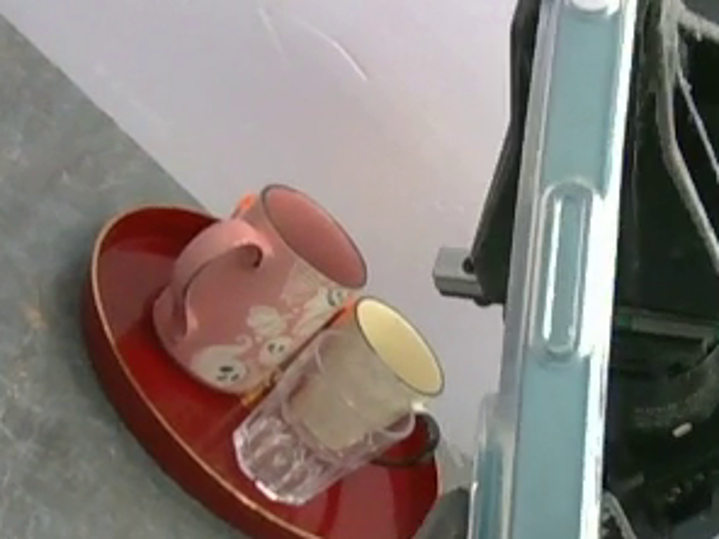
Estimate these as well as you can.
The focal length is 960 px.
Prompt: depth from camera for the point at 559,88
Measure in centimeters. Round it. Answer in JSON.
Response: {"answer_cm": 10}

Prompt: camera to the point at 671,248 distance pls
Measure in centimeters. Round it. Answer in JSON.
Response: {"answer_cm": 18}

Prompt: Who's closer to the camera, the point at 13,127 or the point at 159,127? Answer in JSON.
Response: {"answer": "point at 13,127"}

Prompt: depth of the point at 353,256
Measure in centimeters. Round it. Answer in JSON.
Response: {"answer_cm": 65}

Prompt: What's the z-distance of the point at 375,433 from the camera? Measure in centimeters. Round it. Answer in JSON.
Response: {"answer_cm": 62}

Prompt: How far apart, point to point, are the point at 13,127 and the point at 671,248? Measure in centimeters. Round it. Answer in JSON.
Response: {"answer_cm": 61}

Prompt: How far is the point at 482,263 from me, looking through this camera? Measure in centimeters. Round it. Answer in JSON.
Response: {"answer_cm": 21}

